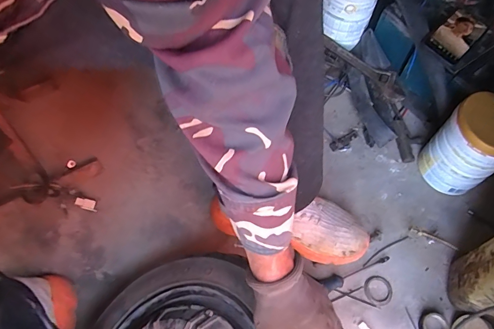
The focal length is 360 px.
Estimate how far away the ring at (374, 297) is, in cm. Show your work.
Endpoints: (377, 275), (377, 306)
Actual size: about 5.4 cm
Size in pixels = 306 - 275 = 31 px
Distance = focal length * actual size / size in pixels = 360 * 5.4 / 31 = 62.7 cm
